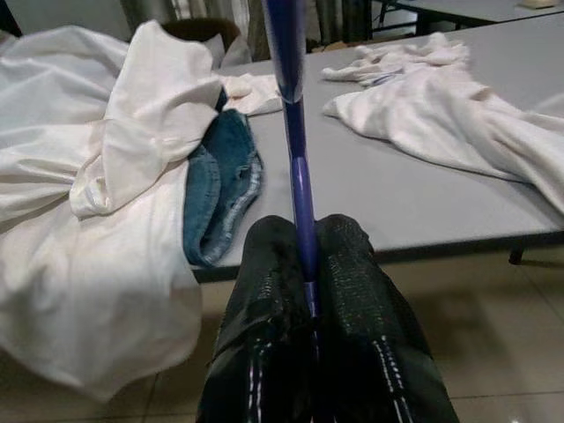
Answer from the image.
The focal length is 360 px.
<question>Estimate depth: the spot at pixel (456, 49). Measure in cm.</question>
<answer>57.9 centimetres</answer>
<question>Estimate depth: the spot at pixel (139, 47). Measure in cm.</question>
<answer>36.8 centimetres</answer>
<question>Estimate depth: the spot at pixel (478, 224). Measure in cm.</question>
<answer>25.6 centimetres</answer>
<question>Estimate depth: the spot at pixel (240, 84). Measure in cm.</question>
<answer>59.7 centimetres</answer>
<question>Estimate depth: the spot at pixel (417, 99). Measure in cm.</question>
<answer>40.2 centimetres</answer>
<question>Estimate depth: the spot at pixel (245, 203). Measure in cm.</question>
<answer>31.2 centimetres</answer>
